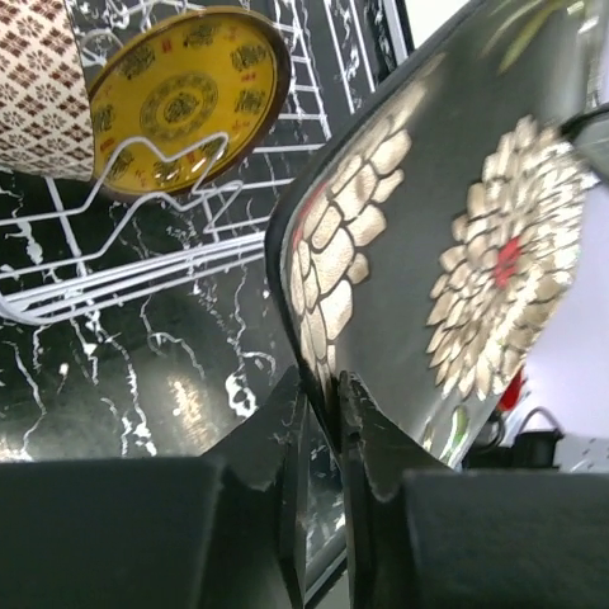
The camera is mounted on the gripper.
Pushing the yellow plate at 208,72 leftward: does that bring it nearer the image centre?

No

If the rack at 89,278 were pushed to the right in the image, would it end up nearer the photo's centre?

Yes

